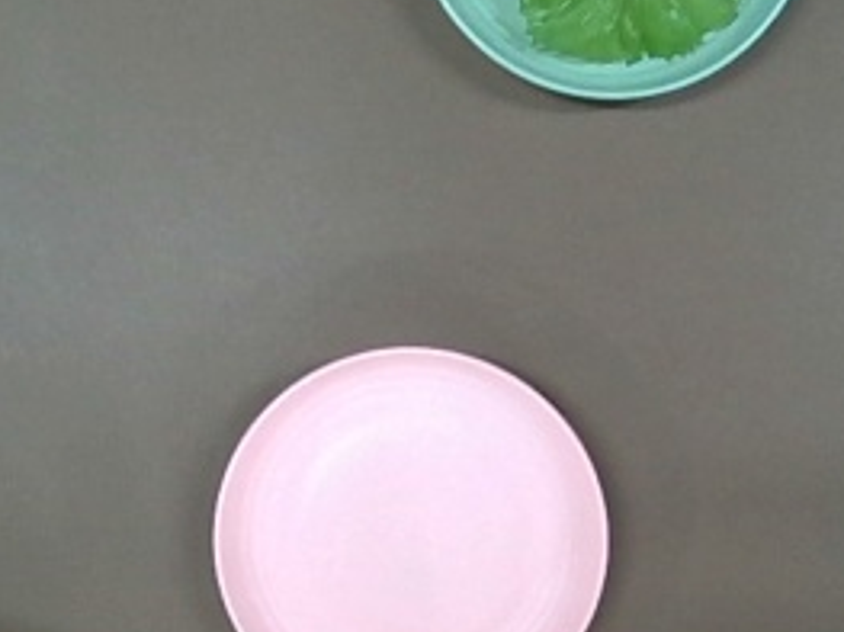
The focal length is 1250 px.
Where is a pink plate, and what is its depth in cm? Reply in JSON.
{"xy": [412, 540], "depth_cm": 64.7}
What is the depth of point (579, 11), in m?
0.600
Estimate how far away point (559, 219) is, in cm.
63.4
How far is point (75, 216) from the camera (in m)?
0.630
